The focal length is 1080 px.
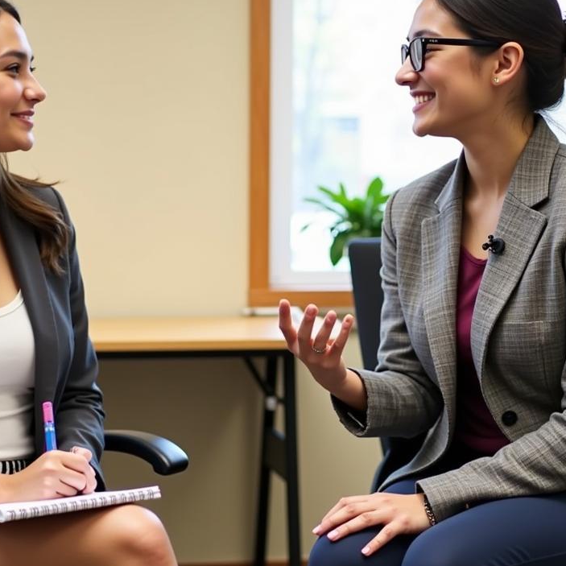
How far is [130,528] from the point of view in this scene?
4.65 feet

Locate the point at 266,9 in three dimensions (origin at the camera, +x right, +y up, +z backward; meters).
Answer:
(-0.05, 0.76, -3.04)

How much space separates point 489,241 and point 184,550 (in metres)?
1.78

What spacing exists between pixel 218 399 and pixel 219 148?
28.3 inches

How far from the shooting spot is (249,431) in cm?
313

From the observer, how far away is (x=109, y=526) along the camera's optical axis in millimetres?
1415

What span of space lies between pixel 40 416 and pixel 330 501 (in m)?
1.68

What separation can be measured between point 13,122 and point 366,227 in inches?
58.4

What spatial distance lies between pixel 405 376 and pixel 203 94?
4.90 ft

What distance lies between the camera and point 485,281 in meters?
1.66

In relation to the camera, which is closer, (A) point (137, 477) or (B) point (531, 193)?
(B) point (531, 193)

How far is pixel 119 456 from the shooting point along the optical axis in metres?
3.09

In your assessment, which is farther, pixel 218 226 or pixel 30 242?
pixel 218 226

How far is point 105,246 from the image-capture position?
3040mm

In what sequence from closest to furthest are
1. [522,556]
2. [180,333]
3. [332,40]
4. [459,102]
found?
1. [522,556]
2. [459,102]
3. [180,333]
4. [332,40]

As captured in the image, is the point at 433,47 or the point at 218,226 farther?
the point at 218,226

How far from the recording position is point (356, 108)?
3.23 meters

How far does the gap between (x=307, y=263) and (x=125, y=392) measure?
0.66 metres

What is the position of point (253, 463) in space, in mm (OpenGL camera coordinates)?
(-87, -526, -3140)

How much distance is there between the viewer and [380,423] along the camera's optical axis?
5.68ft

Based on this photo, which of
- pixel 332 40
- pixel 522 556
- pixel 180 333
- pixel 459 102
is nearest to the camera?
pixel 522 556

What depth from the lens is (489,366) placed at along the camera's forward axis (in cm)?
164

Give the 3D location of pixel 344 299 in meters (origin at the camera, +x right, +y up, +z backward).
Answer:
(0.18, -0.05, -3.16)
